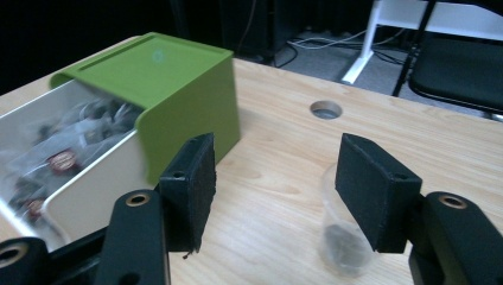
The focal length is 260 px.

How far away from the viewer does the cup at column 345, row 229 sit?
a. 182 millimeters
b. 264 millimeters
a
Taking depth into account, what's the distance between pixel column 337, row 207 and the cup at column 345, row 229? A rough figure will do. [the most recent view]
17 millimeters
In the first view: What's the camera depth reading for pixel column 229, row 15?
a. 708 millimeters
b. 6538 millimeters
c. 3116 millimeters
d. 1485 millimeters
d
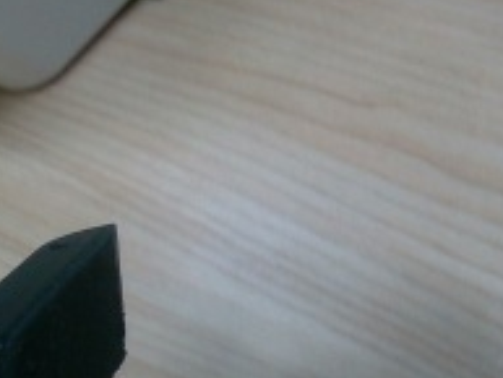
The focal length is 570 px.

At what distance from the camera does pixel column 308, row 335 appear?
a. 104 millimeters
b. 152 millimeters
b
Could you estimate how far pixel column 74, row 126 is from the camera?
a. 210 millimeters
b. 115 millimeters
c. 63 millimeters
a
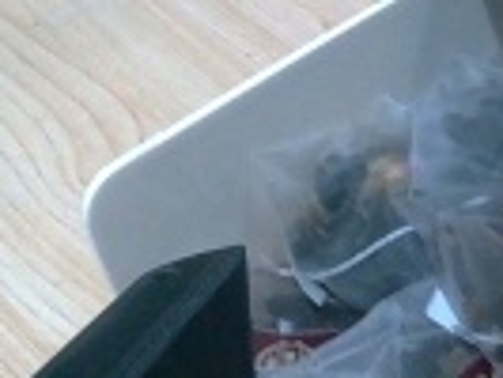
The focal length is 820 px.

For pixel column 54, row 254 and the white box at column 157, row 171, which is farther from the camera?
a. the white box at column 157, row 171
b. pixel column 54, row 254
b
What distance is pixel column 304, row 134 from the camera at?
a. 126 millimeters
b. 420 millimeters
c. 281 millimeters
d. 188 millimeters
d
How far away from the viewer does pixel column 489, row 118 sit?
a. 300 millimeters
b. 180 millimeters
b
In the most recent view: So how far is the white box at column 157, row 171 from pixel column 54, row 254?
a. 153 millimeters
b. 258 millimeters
a
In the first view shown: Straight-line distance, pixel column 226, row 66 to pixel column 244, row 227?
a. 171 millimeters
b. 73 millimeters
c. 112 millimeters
a
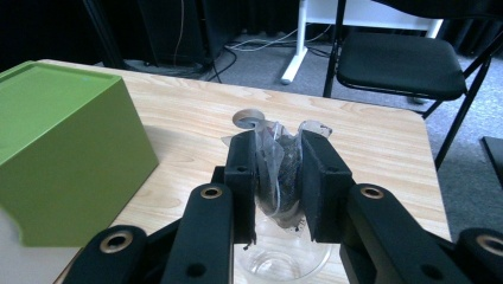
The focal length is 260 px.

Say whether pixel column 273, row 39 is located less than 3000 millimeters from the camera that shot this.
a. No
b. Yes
b
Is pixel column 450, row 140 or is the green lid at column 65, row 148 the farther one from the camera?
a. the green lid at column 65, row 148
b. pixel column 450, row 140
b
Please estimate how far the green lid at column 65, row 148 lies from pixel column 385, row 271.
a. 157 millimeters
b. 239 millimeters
b
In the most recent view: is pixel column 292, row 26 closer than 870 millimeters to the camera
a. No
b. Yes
a
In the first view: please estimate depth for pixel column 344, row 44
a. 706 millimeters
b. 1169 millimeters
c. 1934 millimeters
c
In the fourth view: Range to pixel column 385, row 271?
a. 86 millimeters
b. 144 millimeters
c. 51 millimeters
c
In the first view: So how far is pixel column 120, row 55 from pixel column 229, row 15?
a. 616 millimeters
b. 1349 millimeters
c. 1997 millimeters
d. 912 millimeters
b
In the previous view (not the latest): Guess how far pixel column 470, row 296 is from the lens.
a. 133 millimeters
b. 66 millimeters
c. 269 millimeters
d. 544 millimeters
a
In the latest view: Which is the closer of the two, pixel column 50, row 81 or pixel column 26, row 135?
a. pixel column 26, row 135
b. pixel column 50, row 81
a
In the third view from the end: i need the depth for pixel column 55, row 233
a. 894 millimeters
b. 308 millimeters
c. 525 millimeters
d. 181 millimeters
d
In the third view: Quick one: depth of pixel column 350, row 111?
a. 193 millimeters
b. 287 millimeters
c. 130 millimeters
a
